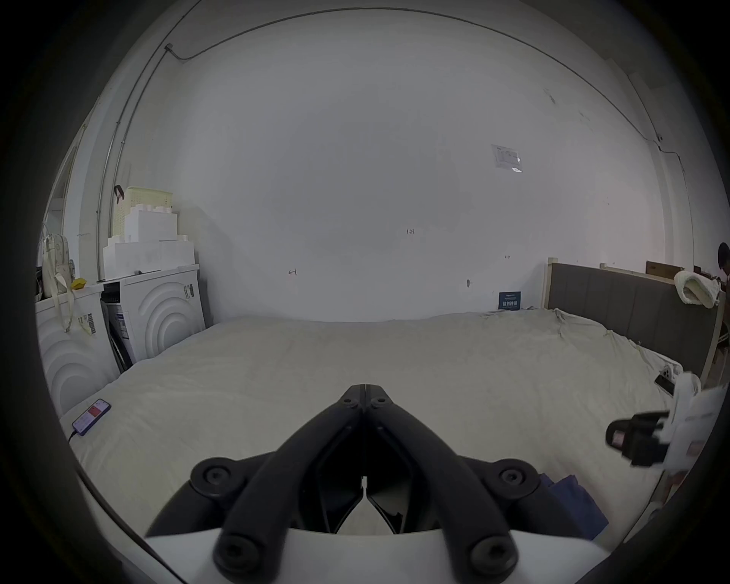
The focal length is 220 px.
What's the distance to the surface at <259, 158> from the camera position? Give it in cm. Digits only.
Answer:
101.9
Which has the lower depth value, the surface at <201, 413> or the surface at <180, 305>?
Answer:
surface at <201, 413>
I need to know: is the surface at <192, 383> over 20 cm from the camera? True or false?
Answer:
true
